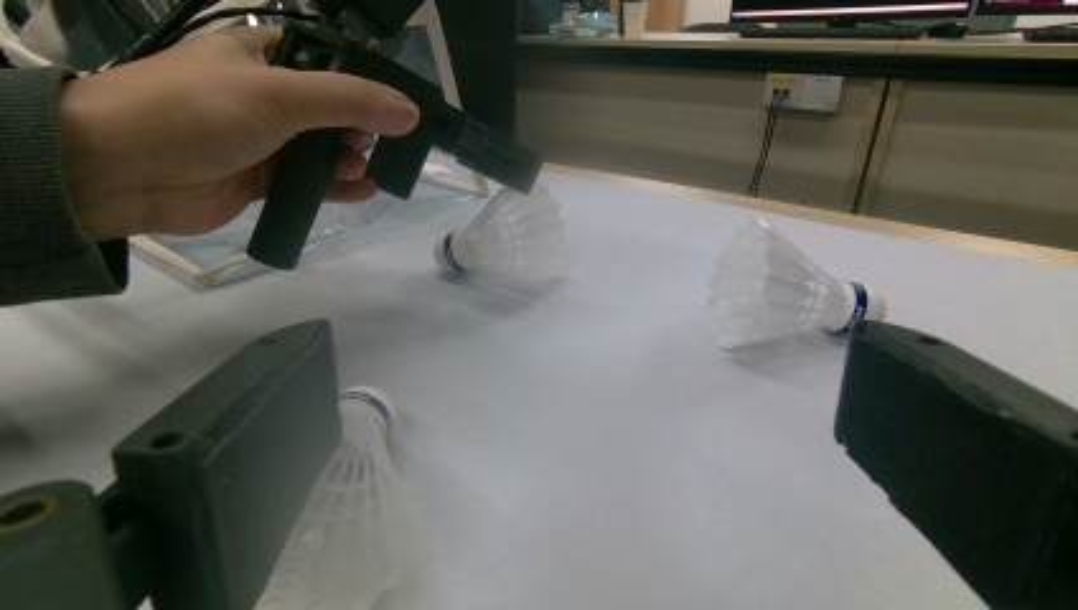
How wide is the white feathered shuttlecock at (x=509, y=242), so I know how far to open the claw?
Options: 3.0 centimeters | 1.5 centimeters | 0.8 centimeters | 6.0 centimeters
6.0 centimeters
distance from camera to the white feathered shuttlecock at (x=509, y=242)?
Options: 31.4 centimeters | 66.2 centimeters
31.4 centimeters
